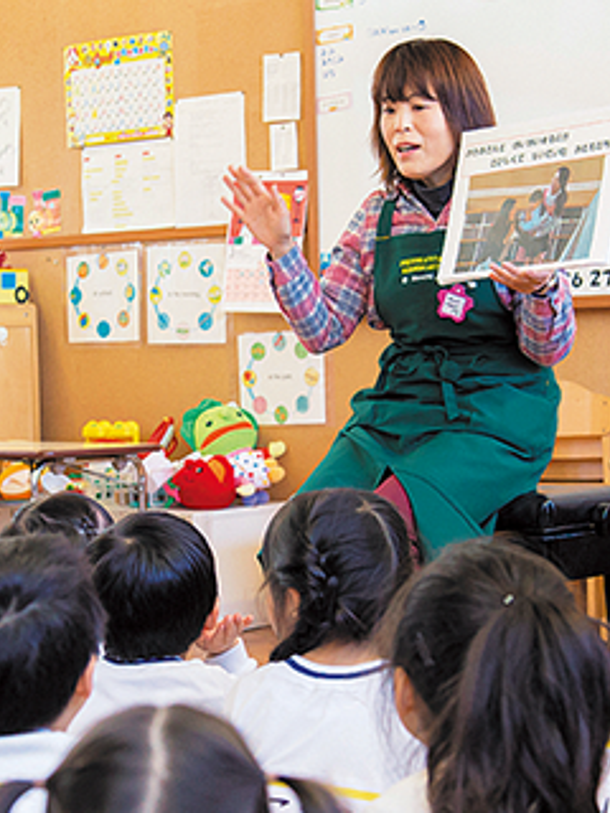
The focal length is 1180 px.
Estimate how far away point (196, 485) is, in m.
3.93
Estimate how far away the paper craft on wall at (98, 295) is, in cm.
477.0
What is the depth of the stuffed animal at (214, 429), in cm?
426.6
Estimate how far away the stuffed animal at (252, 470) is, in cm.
410.2
